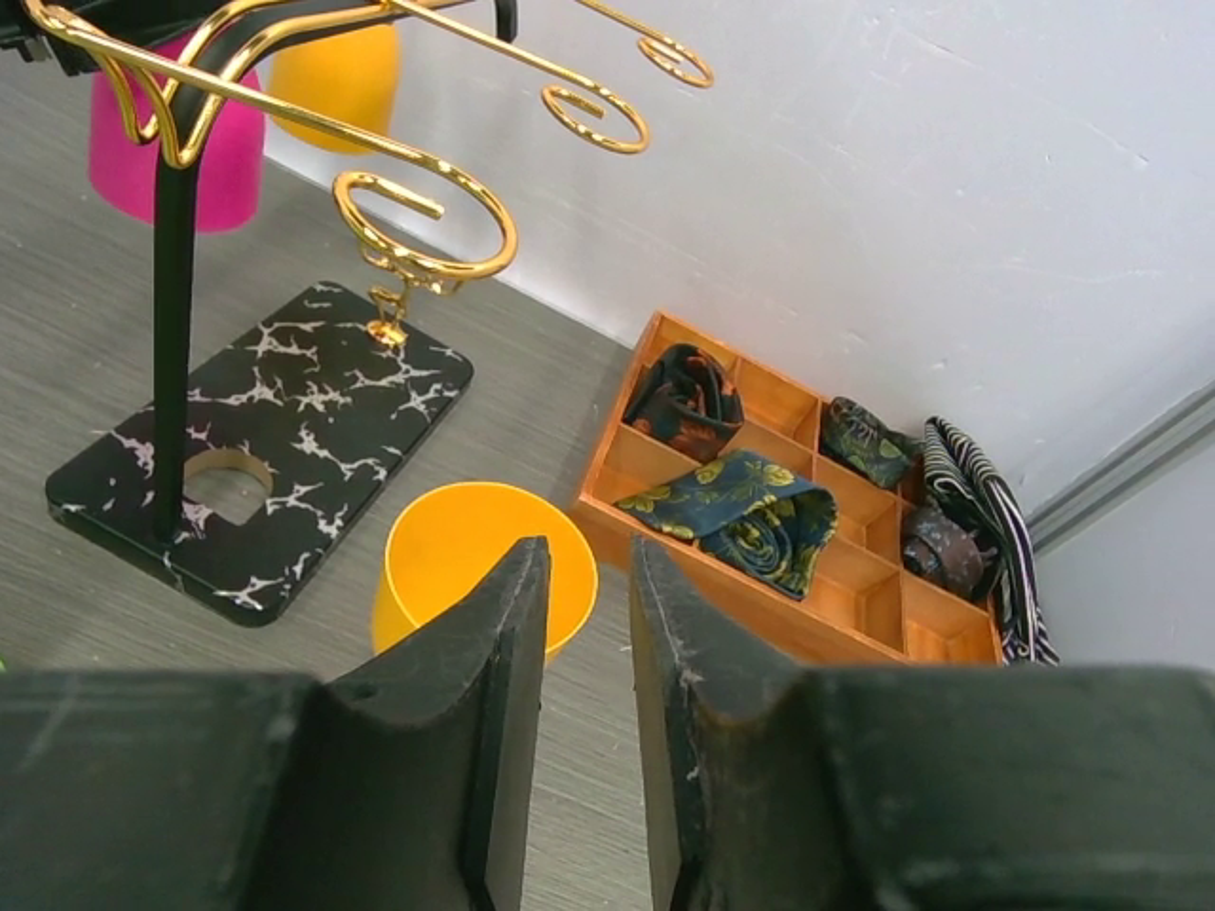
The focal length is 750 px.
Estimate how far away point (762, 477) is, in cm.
53.0
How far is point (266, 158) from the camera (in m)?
0.68
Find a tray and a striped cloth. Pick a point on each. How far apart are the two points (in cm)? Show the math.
Tray: at (866, 612), depth ≈ 58.5 cm
Striped cloth: at (969, 488), depth ≈ 60.1 cm
Difference across the image ≈ 13.1 cm
Depth difference = 60.1 - 58.5 = 1.6 cm
Total distance = √(difference across the image² + depth difference²) = √(13.1² + 1.6²) = 13.2 cm
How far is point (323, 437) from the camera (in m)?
0.48
